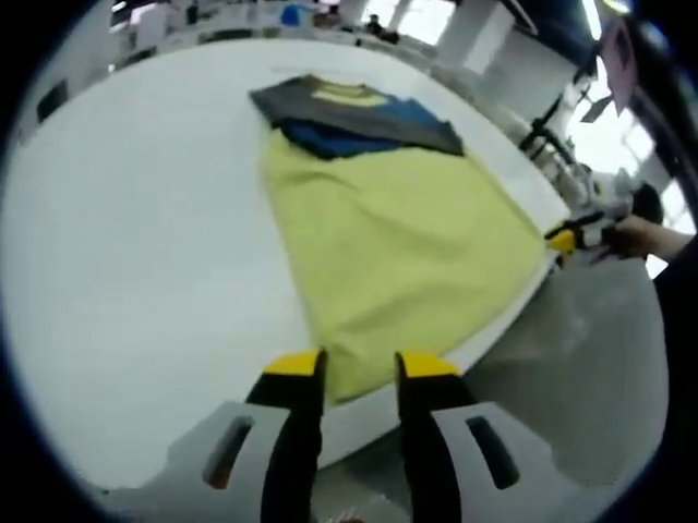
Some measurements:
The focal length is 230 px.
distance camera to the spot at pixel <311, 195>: 176 mm.
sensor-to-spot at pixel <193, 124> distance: 193 mm.
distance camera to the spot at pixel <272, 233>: 153 mm.
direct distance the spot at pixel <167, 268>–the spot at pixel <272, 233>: 80 mm.
